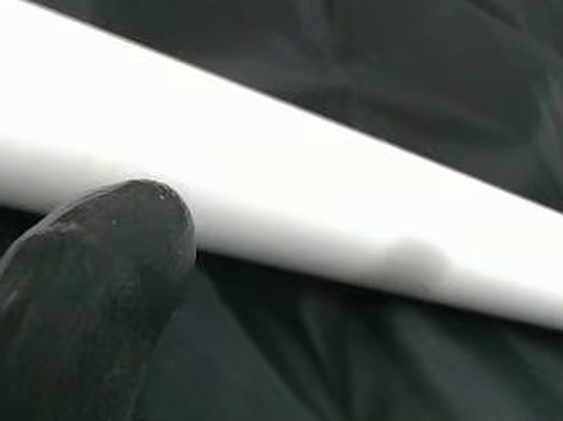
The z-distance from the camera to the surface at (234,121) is 5.7 inches.
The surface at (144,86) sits 5.4 inches from the camera.
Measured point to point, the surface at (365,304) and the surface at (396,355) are 0.6 inches apart.
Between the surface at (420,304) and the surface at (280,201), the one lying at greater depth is the surface at (420,304).
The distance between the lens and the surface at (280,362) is 6.3 inches.
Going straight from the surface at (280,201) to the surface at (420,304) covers 2.3 inches.
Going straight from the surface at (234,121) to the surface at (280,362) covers 2.2 inches.
